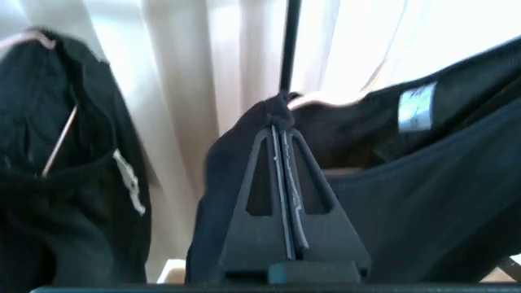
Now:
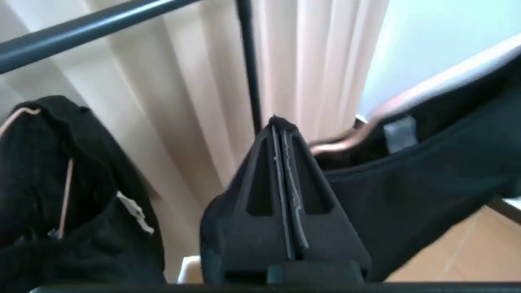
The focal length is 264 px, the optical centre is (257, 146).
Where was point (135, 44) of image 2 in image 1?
[171, 9]
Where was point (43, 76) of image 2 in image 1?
[68, 16]
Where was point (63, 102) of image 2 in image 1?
[82, 47]
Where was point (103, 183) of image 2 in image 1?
[104, 136]
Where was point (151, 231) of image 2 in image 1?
[142, 211]
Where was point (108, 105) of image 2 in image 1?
[128, 67]
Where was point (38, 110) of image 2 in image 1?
[54, 42]
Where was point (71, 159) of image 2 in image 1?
[75, 106]
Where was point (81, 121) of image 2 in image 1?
[97, 71]
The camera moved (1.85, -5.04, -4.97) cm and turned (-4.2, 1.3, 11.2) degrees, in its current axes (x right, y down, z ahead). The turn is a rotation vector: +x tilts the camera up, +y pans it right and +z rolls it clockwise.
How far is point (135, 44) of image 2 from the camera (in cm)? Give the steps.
Match in image 1: (171, 9)
Lens distortion: small
Without the rotation = (171, 9) rotated by (4.2, -1.3, -11.2) degrees = (133, 3)
Parallax in y = 3 − 44 = -41 px
Pixels from centre = 3 − 146 = -143 px
Depth = (focal length × move down − pixels from centre × move ahead) / parallax = (264 × (-5.04) − (-143) × (-4.97)) / (-41) = (-1330.56 − 710.71) / (-41) = -2041.27 / (-41) = 49.8 cm
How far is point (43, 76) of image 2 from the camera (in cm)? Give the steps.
Match in image 1: (68, 16)
Lens distortion: small
Without the rotation = (68, 16) rotated by (4.2, -1.3, -11.2) degrees = (27, 31)
Parallax in y = 31 − 76 = -45 px
Pixels from centre = 31 − 146 = -115 px
Depth = (focal length × move down − pixels from centre × move ahead) / parallax = (264 × (-5.04) − (-115) × (-4.97)) / (-45) = (-1330.56 − 571.55) / (-45) = -1902.11 / (-45) = 42.3 cm
